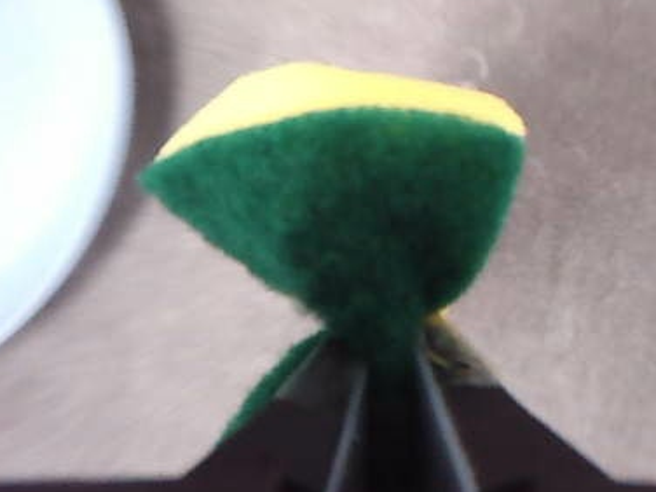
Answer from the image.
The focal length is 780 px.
closer to camera (the point at column 599, row 234 vs the point at column 356, row 201): The point at column 356, row 201.
closer: the point at column 423, row 300 or the point at column 649, row 65: The point at column 423, row 300.
sensor-to-point at column 522, row 339 distance: 27.1 centimetres.
depth of the point at column 252, row 323: 27.8 centimetres.
straight-line distance the point at column 252, row 323 to the point at column 356, row 201: 17.2 centimetres.
the point at column 463, row 307 ↔ the point at column 423, row 300 distance: 16.0 centimetres.
